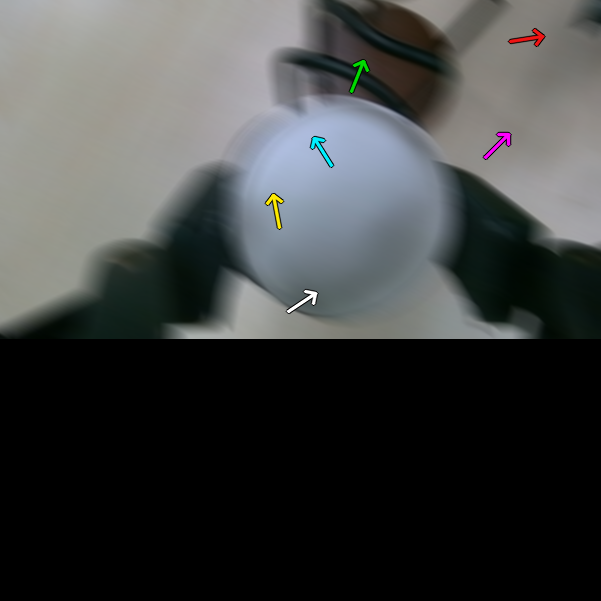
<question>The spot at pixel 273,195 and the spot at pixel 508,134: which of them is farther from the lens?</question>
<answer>The more distant is the spot at pixel 508,134.</answer>
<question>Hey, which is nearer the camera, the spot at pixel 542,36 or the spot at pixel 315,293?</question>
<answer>The spot at pixel 315,293.</answer>
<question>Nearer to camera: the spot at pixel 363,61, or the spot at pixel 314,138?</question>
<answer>The spot at pixel 314,138 is closer to the camera.</answer>
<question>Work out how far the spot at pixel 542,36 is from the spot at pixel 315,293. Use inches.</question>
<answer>About 11.7 in, straight-line.</answer>
